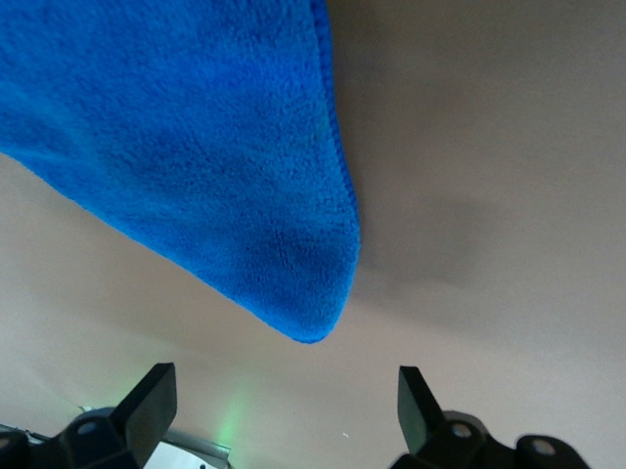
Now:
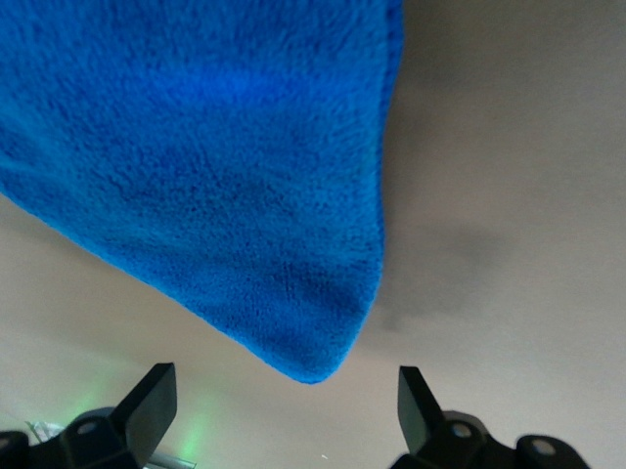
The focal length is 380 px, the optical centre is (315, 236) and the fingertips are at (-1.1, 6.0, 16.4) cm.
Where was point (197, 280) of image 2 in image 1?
[204, 251]
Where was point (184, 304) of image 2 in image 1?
[196, 274]
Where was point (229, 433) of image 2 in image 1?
[258, 412]
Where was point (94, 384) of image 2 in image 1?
[140, 368]
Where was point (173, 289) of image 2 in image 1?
[186, 260]
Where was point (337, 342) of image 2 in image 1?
[328, 301]
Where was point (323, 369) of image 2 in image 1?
[318, 328]
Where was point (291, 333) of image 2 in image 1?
[288, 295]
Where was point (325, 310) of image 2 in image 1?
[314, 272]
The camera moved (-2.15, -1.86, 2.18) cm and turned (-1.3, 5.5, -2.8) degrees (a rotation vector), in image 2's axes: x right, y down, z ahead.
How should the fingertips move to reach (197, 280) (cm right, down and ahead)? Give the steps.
In image 1: (204, 251)
Lens distortion: small
Corrected for the turn = (204, 251) rotated by (1.3, -5.5, 2.8) degrees = (163, 236)
Parallax in y = 236 - 280 = -44 px
Pixels from centre = 236 - 236 = 0 px
Depth = (focal length × move down - pixels from centre × move ahead) / parallax = (380 × (-1.86) - 0 × 2.18) / (-44) = (-706.8 - 0) / (-44) = -706.8 / (-44) = 16.1 cm
Right of the camera = (x - centre x) × depth / focal length = (197 - 315) × 16.1 / 380 = -5.0 cm
Down from the camera = (y - centre y) × depth / focal length = (280 - 236) × 16.1 / 380 = 1.9 cm
From the fingertips = (right, down, depth) - fingertips = (-5.0, 1.9, 16.1) - (-1.1, 6.0, 16.4) = (-3.9, -4.1, -0.3) cm
Is that point where the fingertips would close? no
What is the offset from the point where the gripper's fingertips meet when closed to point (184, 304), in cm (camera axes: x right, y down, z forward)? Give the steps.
In image 1: (196, 274)
Lens distortion: small
Corrected for the turn = (196, 274) rotated by (1.3, -5.5, 2.8) degrees = (153, 260)
Parallax in y = 260 - 304 = -44 px
Pixels from centre = 260 - 236 = 24 px
Depth = (focal length × move down - pixels from centre × move ahead) / parallax = (380 × (-1.86) - 24 × 2.18) / (-44) = (-706.8 - 52.32) / (-44) = -759.12 / (-44) = 17.3 cm
Right of the camera = (x - centre x) × depth / focal length = (184 - 315) × 17.3 / 380 = -6.0 cm
Down from the camera = (y - centre y) × depth / focal length = (304 - 236) × 17.3 / 380 = 3.1 cm
From the fingertips = (right, down, depth) - fingertips = (-6.0, 3.1, 17.3) - (-1.1, 6.0, 16.4) = (-4.9, -2.9, 0.9) cm
Is that point where the fingertips would close? no
